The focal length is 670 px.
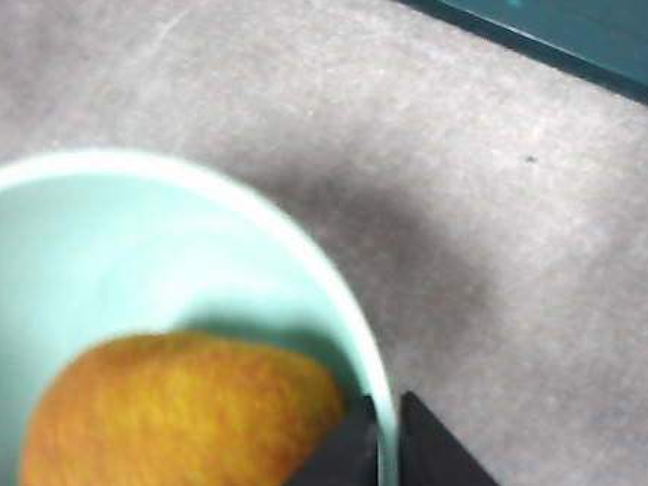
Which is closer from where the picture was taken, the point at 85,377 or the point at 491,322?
the point at 85,377

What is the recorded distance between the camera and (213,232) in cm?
14.9

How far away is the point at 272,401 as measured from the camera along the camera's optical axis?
126mm

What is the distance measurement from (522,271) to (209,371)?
7.9 centimetres

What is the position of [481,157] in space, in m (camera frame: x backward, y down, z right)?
(-0.169, -0.022, 0.040)

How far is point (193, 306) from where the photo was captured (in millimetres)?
162

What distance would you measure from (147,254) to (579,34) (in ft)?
0.38

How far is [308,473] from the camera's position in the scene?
92 millimetres

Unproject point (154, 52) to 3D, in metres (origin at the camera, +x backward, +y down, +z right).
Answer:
(-0.199, -0.055, -0.048)

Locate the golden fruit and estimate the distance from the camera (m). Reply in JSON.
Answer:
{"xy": [167, 460], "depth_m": 0.121}

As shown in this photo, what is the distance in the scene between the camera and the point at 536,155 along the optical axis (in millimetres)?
165

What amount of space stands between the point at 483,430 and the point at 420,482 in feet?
0.24

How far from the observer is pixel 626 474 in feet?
0.48

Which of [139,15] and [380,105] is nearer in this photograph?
[380,105]

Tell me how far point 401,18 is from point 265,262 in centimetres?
8.1

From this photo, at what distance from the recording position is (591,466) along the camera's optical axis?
14.8cm

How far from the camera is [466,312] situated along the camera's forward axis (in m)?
0.16
